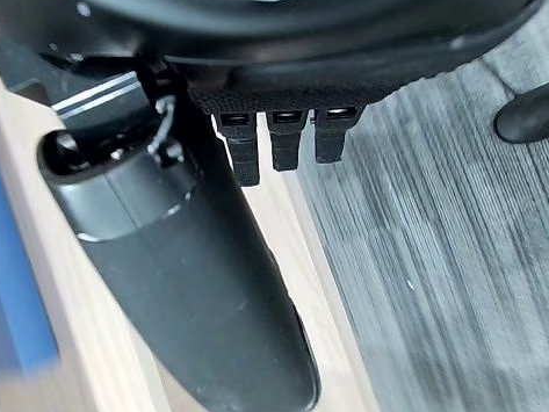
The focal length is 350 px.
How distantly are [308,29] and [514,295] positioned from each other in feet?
2.195

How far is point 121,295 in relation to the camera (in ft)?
0.199

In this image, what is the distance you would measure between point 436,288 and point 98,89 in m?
0.675

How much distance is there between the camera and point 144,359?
0.275m

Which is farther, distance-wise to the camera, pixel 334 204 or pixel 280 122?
pixel 334 204

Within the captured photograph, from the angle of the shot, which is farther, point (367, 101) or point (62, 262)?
point (62, 262)

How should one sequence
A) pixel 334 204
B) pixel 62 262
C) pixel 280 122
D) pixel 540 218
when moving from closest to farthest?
pixel 280 122, pixel 62 262, pixel 540 218, pixel 334 204

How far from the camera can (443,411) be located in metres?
0.654

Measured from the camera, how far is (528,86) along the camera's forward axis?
53.6 centimetres

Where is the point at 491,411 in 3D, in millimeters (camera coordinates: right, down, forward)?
(358, 342, 626)

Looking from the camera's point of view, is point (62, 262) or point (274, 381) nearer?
point (274, 381)

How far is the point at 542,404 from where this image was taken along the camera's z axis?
0.590 meters

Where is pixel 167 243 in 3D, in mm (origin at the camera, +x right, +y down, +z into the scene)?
(-18, 6, 56)

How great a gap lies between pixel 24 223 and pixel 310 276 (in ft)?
1.493

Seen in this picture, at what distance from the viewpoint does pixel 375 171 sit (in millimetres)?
646

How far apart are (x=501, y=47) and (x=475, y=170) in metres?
0.179

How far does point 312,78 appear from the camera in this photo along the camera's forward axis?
63mm

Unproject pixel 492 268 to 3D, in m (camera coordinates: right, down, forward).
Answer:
(0.341, 0.099, 0.593)

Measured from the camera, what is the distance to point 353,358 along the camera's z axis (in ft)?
2.096

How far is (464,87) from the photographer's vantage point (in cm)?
57.0

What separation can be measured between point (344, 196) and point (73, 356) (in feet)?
1.653

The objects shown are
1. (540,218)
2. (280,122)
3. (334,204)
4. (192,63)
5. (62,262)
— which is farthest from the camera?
(334,204)

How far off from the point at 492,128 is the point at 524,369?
1.252ft
